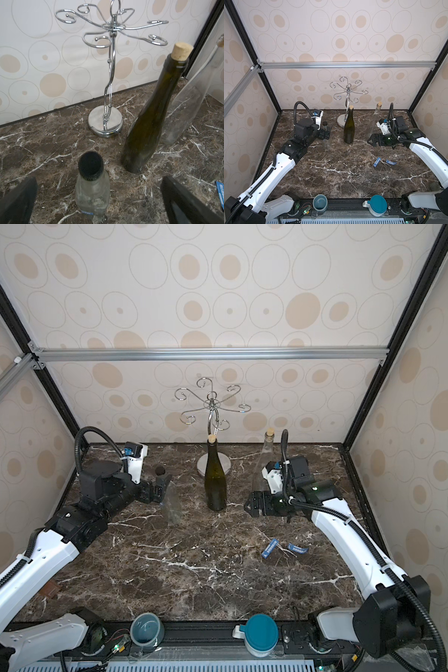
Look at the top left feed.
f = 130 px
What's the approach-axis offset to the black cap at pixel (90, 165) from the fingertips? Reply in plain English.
About 3.4cm, forward only.
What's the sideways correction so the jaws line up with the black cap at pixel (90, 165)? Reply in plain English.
Probably 0.8cm left.
